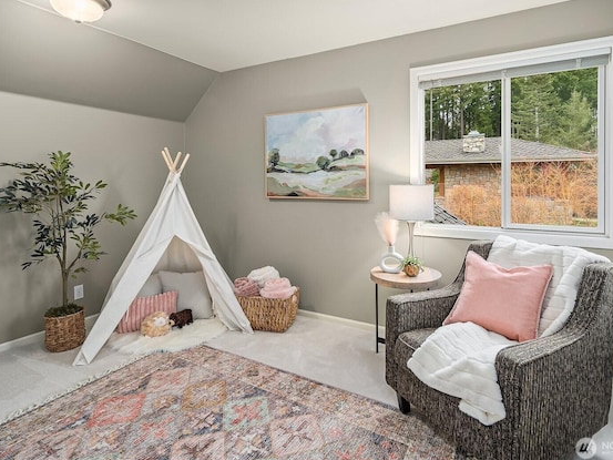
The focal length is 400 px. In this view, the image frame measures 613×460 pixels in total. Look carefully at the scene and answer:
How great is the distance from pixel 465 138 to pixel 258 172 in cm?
203

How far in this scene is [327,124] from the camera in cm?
358

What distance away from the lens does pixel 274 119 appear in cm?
390

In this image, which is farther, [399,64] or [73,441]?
[399,64]

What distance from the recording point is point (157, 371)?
9.11 feet

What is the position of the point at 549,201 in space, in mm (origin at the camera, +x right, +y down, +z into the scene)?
(1744, -207, 2762)

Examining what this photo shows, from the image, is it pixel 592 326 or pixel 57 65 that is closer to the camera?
pixel 592 326

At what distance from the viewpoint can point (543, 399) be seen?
157 cm

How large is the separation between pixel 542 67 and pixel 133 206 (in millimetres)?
3832

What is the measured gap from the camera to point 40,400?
7.99 ft

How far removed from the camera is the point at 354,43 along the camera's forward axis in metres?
3.37

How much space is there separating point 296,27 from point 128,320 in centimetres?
275

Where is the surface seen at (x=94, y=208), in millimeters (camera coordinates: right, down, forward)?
(-1990, -199, 3818)

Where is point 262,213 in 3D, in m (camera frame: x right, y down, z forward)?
(-0.45, -0.17, 4.12)

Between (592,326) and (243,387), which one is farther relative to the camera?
(243,387)

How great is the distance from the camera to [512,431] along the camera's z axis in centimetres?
154

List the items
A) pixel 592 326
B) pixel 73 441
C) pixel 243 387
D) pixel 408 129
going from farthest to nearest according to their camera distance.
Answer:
pixel 408 129 → pixel 243 387 → pixel 73 441 → pixel 592 326

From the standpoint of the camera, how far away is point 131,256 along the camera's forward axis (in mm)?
3318

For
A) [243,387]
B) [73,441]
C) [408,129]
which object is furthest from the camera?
[408,129]

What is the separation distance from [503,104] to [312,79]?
5.54ft

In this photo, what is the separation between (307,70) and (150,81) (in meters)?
1.50

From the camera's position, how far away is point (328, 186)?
363 cm

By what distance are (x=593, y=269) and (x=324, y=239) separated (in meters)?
2.24
